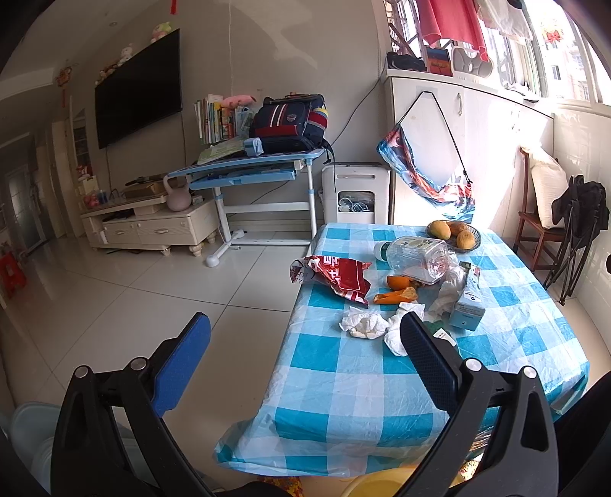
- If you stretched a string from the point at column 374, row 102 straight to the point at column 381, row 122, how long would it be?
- 134 millimetres
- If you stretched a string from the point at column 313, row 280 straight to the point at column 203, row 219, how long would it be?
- 1297 millimetres
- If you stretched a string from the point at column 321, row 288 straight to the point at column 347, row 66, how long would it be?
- 1385 millimetres
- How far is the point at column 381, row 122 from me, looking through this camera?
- 1221 millimetres
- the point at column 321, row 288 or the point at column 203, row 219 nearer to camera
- the point at column 321, row 288
